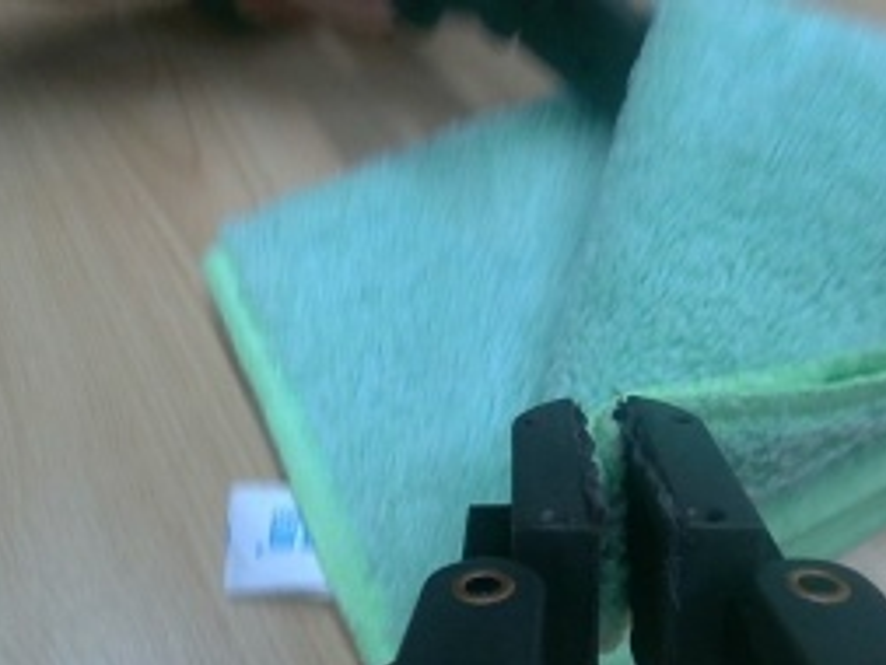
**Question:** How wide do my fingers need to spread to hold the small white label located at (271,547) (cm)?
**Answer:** Looks like 1.6 centimetres.

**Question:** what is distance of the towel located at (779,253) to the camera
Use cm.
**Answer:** 13.8 centimetres from the camera.

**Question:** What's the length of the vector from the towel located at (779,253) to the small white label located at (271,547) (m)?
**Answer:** About 0.111 metres apart.

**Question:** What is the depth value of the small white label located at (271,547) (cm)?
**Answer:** Somewhere near 14.8 centimetres.

